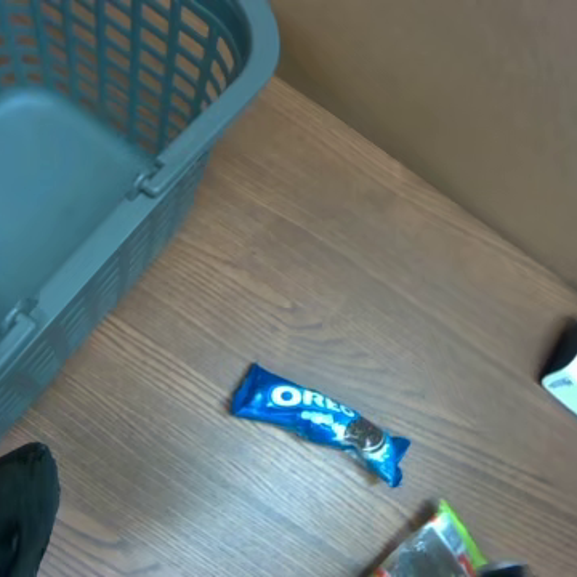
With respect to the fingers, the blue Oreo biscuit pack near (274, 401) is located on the left.
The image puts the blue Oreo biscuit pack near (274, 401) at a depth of twenty inches.
